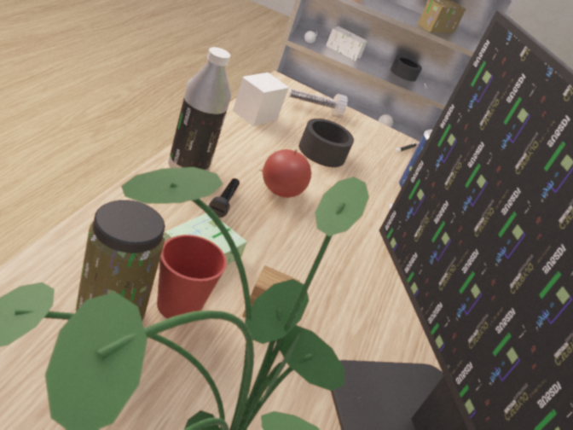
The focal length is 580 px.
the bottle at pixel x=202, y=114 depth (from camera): 86.1 cm
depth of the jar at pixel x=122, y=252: 57.8 cm
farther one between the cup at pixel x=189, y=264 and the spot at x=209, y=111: the spot at x=209, y=111
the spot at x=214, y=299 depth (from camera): 74.2 cm
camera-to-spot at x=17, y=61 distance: 224.5 cm
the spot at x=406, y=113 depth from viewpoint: 236.8 cm
